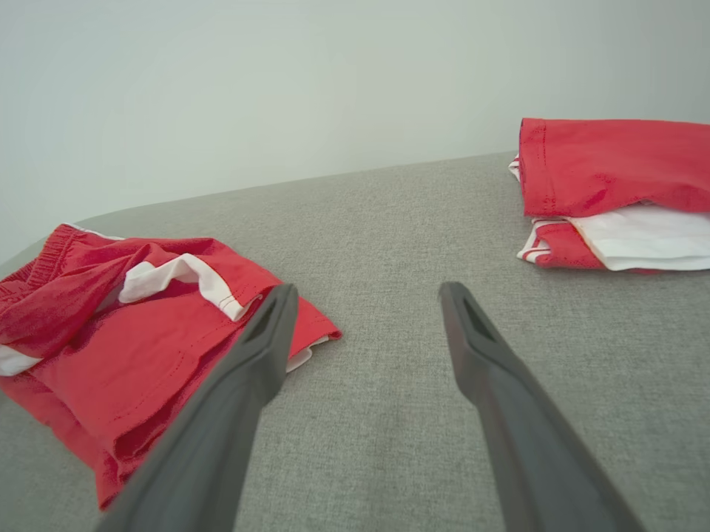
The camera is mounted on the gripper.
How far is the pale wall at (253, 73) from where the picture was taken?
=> about 0.505 m
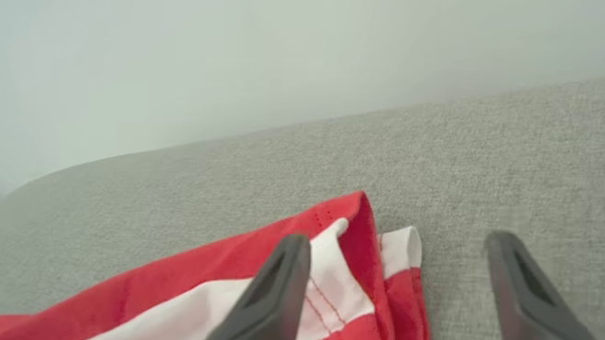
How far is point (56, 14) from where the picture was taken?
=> about 0.491 m
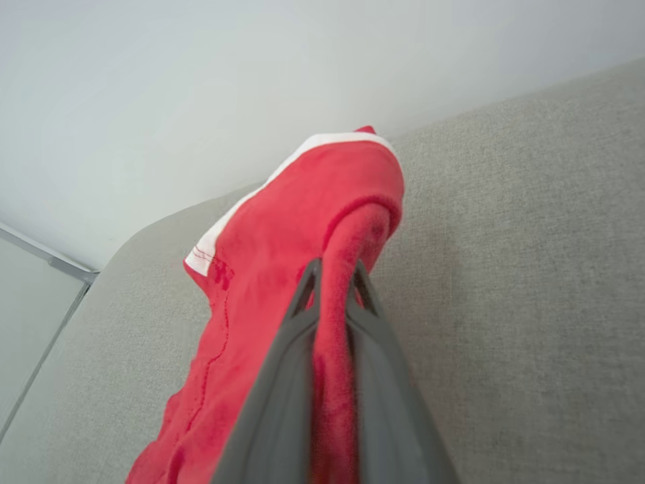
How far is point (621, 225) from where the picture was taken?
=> about 0.146 m
